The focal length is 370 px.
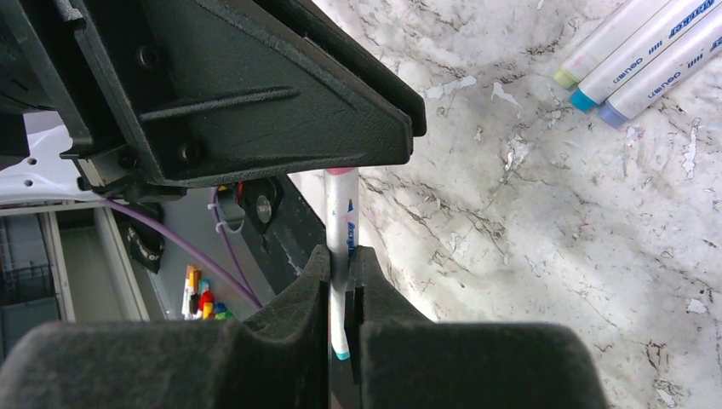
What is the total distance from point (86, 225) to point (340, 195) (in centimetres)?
292.8

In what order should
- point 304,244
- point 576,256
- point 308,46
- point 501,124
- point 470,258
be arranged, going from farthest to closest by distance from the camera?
point 304,244, point 470,258, point 501,124, point 576,256, point 308,46

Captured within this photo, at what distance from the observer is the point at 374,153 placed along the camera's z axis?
0.108 meters

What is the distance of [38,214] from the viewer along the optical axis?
2105 mm

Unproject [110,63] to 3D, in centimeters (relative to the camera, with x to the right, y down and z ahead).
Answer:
(-6.9, -3.9, 9.9)

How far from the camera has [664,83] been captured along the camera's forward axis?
0.472ft

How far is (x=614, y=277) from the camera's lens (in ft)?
0.567

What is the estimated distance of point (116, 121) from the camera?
4.54 inches

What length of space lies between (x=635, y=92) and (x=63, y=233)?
296.6 cm

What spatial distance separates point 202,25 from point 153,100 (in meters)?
0.027

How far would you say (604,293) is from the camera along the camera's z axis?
0.177 meters

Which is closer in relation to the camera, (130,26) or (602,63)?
(130,26)

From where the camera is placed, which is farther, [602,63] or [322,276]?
[602,63]

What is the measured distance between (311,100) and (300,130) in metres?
0.011

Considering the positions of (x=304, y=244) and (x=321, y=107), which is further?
(x=304, y=244)

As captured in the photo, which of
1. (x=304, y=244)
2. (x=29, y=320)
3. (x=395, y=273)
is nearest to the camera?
(x=395, y=273)

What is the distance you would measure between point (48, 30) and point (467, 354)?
132 millimetres

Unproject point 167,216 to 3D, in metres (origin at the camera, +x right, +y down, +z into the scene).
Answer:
(-0.365, 0.017, 0.681)

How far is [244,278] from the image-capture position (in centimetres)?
46.6

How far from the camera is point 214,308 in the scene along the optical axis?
54.4cm

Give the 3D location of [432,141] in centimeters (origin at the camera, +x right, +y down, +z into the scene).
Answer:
(4.5, -4.2, 23.8)

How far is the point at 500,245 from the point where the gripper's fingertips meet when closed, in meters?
0.107

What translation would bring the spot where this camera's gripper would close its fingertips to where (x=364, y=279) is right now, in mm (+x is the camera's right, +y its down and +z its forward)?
(7, 2, -46)

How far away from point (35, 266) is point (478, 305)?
2.461 m

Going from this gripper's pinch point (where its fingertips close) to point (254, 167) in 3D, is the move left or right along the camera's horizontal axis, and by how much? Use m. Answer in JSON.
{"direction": "left", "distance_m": 0.027}

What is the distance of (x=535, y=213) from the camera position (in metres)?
0.196

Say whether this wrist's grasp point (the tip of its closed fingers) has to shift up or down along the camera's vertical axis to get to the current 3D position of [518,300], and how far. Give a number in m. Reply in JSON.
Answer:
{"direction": "down", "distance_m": 0.035}
